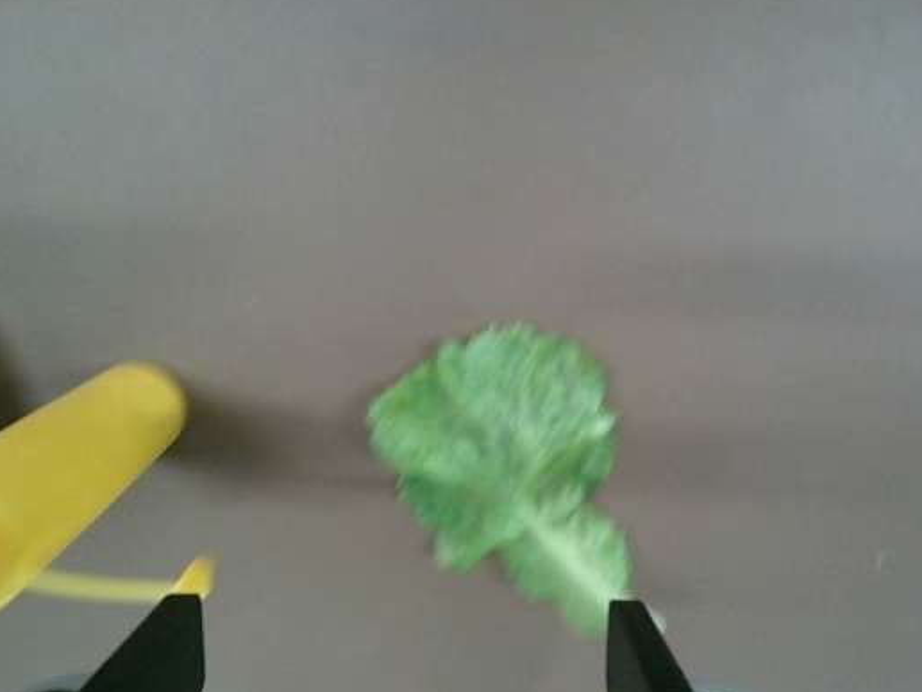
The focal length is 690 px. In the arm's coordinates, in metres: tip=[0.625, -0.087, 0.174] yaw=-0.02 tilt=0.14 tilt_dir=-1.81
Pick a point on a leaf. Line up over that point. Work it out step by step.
Leaf: at (494, 431)
Where the gripper would land: (441, 400)
Error right in the image ≈ 0.024 m
Error up in the image ≈ -0.015 m
Image right, in the arm's axes = (cos(yaw), sin(yaw)) = (cos(-0.02), sin(-0.02)) = (1.000, -0.020)
Image up, in the arm's axes = (-sin(yaw), cos(yaw)) = (0.020, 1.000)
Move = error right × image right + error up × image up = 0.024 × (1.000, -0.020) + (-0.015) × (0.020, 1.000) = (0.024, -0.015) m
Target = tip + move = (0.625, -0.087) + (0.024, -0.015) = (0.649, -0.102) m
Distance to move = √(0.024² + (-0.015)²) = 0.028 m
Lined up before the move (within 0.02 m)? 0.028 ≥ 0.02, so no
